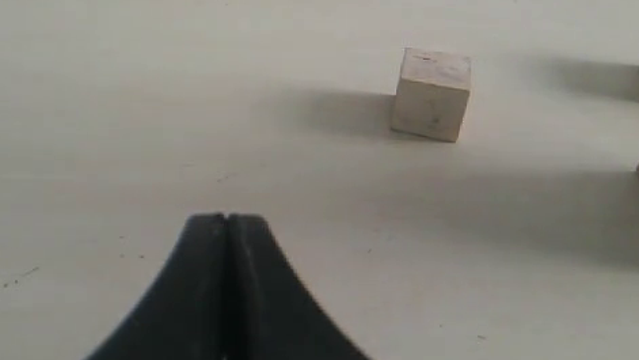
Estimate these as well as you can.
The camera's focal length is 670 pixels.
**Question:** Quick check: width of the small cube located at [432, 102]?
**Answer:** Somewhere near 0.040 m.

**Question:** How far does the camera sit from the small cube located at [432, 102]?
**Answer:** I'd estimate 0.398 m.

